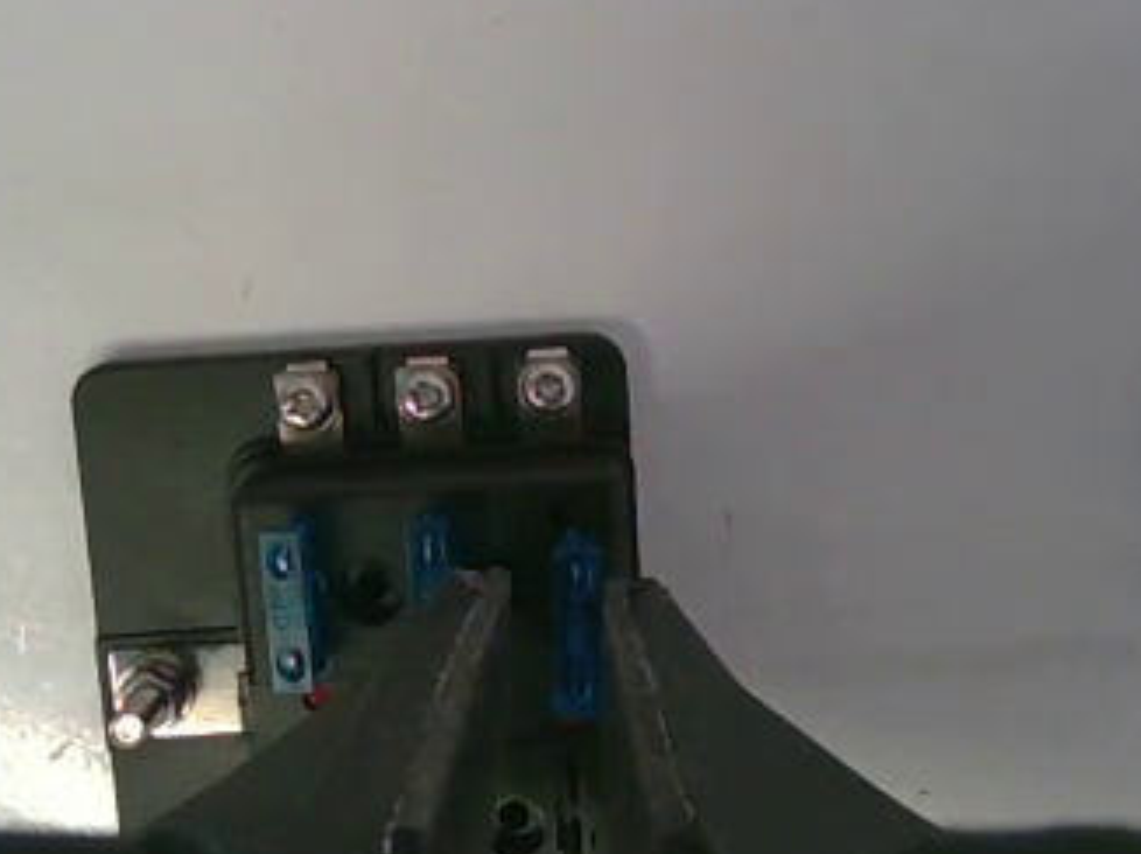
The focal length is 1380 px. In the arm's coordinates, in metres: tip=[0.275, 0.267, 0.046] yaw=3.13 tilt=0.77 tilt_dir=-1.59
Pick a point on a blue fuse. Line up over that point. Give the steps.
Blue fuse: at (579, 659)
Spot straight below the gripper: (526, 589)
Error right in the picture ≈ 0.006 m
Error up in the picture ≈ -0.008 m
Picture right, in the arm's axes = (cos(yaw), sin(yaw)) = (cos(3.13), sin(3.13)) = (-1.000, 0.012)
Picture up, in the arm's axes = (-sin(yaw), cos(yaw)) = (-0.012, -1.000)
Move = error right × picture right + error up × picture up = 0.006 × (-1.000, 0.012) + (-0.008) × (-0.012, -1.000) = (-0.006, 0.008) m
Target = tip + move = (0.275, 0.267) + (-0.006, 0.008) = (0.269, 0.275) m
Length of the move = √((-0.006)² + 0.008²) = 0.010 m
Already lined up (within 0.02 m)? 0.010 < 0.02, so yes
